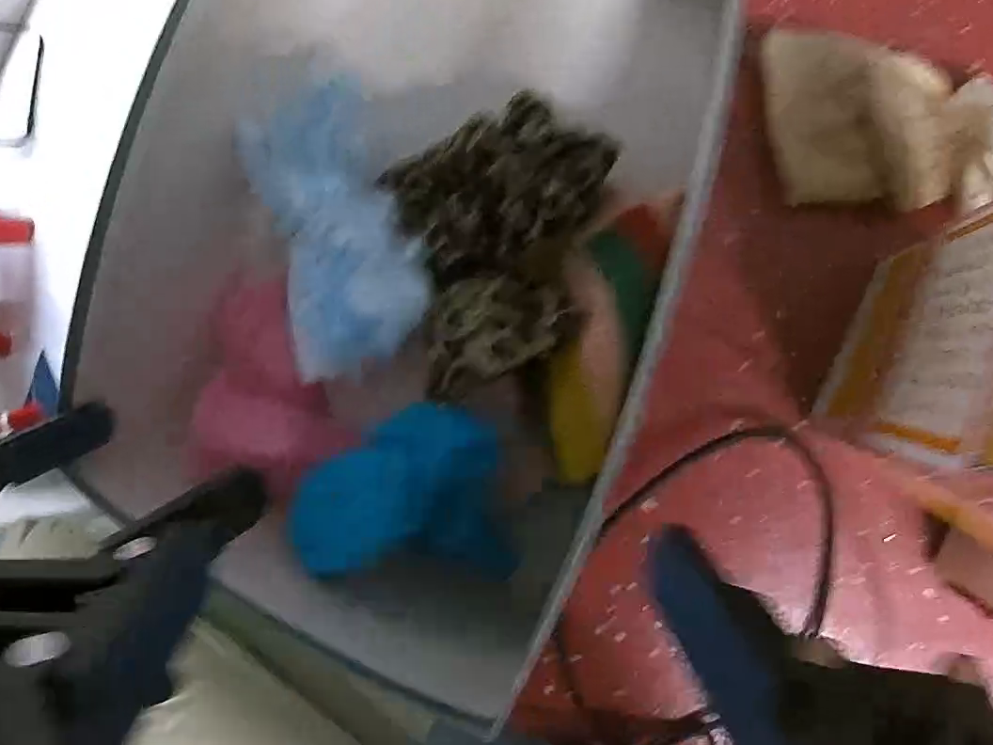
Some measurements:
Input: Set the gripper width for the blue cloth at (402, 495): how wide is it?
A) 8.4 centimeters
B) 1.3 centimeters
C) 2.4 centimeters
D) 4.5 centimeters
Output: D) 4.5 centimeters
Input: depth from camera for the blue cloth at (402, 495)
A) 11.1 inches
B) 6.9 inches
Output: B) 6.9 inches
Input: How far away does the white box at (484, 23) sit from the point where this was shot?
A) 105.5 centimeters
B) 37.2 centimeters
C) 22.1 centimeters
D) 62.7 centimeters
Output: C) 22.1 centimeters
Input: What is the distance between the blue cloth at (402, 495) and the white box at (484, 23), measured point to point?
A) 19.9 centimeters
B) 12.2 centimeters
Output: A) 19.9 centimeters
